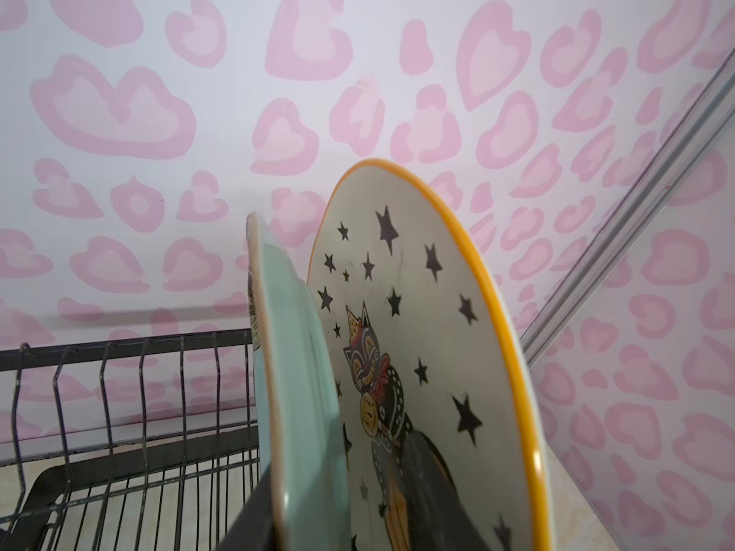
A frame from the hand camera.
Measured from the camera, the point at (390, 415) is 157 millimeters away.
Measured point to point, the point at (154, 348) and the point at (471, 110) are 343 millimeters apart.
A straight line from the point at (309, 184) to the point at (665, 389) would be 537 millimeters long.
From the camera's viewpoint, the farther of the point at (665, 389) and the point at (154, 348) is the point at (665, 389).
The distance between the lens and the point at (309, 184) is 301 millimeters.
